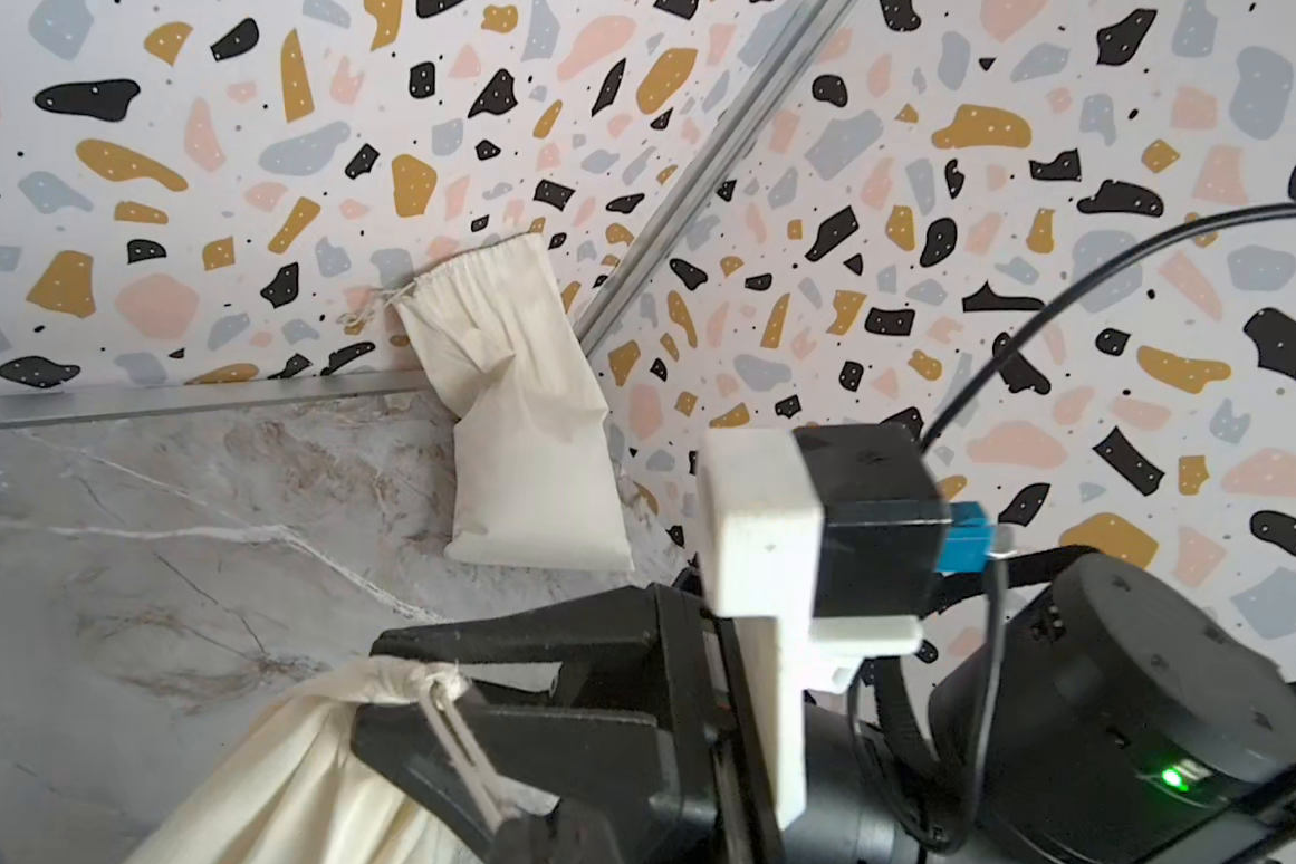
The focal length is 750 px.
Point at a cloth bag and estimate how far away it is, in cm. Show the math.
Pixel: (537, 510)
Edge pixels: (477, 250), (546, 567)
Size in pixels = √((546 - 477)² + (567 - 250)²) = 324 px
Actual size ≈ 27.2 cm
Distance from the camera = focal length × actual size / size in pixels = 750 × 27.2 / 324 = 63.0 cm
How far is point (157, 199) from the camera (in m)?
0.474
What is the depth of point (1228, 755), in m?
0.157
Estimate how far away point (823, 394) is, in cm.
76.0
